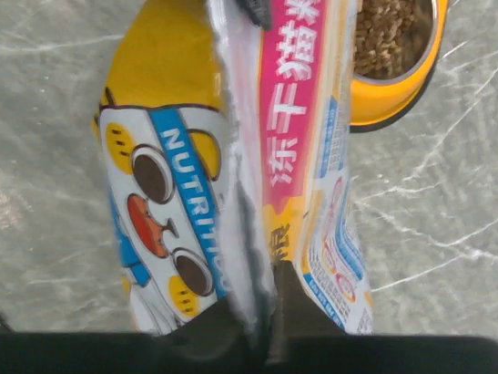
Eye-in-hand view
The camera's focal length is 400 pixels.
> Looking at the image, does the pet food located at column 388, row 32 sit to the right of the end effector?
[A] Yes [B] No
A
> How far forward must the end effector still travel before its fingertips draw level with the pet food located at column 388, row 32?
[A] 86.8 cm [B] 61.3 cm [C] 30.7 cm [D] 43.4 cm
C
